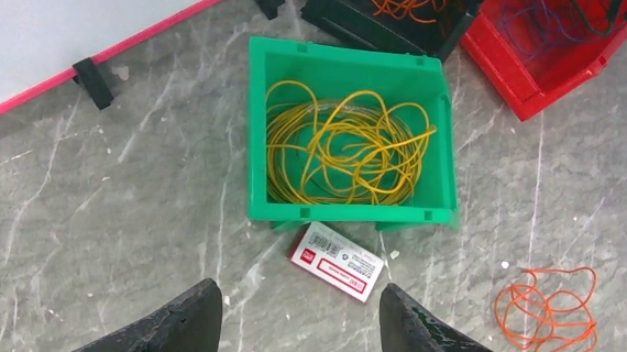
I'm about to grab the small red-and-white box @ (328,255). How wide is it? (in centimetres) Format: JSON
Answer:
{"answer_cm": 3.6}
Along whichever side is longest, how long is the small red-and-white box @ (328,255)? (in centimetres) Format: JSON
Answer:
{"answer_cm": 7.2}
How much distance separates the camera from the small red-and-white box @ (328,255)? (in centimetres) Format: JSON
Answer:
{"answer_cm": 37.2}
